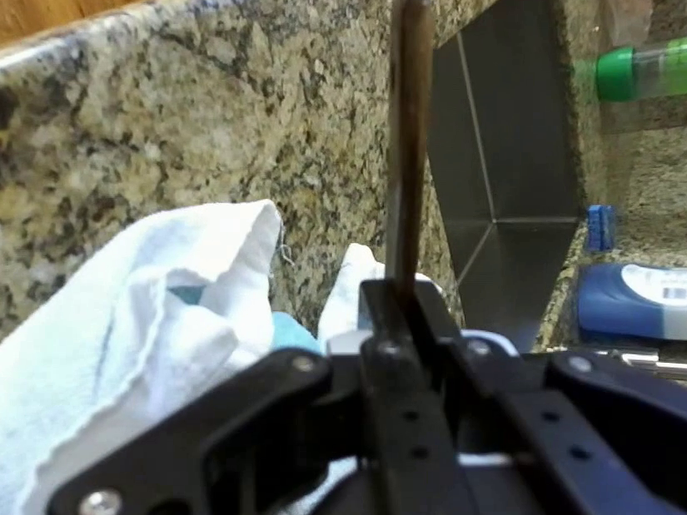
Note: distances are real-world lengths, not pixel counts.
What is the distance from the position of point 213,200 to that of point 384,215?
0.166 meters

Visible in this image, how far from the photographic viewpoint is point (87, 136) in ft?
0.697

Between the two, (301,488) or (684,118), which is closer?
(301,488)

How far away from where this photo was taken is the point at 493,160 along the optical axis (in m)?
1.069

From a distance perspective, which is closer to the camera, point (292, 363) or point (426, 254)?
point (292, 363)

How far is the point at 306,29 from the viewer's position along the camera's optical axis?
1.105ft

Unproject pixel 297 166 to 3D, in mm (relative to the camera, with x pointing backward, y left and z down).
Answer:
(-329, 25, -49)

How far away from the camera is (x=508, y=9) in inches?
36.68

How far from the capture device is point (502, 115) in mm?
1018

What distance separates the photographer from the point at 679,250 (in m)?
1.134

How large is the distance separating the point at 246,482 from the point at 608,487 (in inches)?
2.21

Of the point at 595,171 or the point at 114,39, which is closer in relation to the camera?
the point at 114,39

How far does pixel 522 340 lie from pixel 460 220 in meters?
0.336

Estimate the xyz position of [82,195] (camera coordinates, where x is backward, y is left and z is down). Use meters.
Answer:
(-0.209, 0.093, -0.022)

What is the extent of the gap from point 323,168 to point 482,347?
0.233 metres

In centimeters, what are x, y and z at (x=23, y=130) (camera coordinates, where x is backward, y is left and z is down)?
(-19.1, 10.5, -4.2)

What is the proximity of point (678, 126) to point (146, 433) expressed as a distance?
180.3cm

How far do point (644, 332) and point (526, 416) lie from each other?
87.0cm

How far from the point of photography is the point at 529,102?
38.85 inches

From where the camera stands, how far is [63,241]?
0.202 meters

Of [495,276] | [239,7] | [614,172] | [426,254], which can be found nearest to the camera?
[239,7]

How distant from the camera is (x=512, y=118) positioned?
3.326 feet

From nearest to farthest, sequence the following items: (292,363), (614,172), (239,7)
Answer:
(292,363), (239,7), (614,172)
